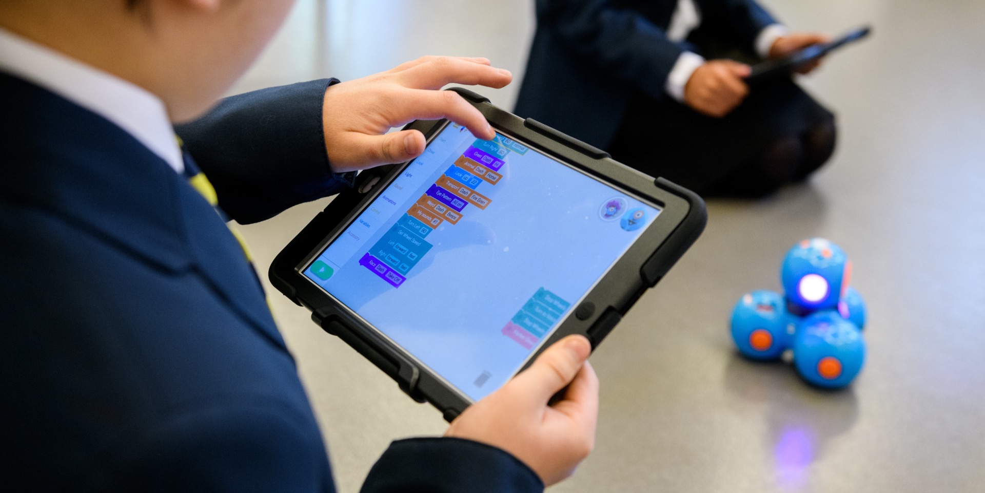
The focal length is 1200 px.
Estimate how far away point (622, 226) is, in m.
0.78
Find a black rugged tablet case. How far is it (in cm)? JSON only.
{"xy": [582, 319], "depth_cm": 74.7}
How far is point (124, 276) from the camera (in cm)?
59.0
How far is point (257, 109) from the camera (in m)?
0.85
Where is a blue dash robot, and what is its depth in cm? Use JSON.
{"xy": [807, 317], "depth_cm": 133.2}
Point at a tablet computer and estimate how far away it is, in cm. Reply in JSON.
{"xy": [486, 254], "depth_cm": 80.2}
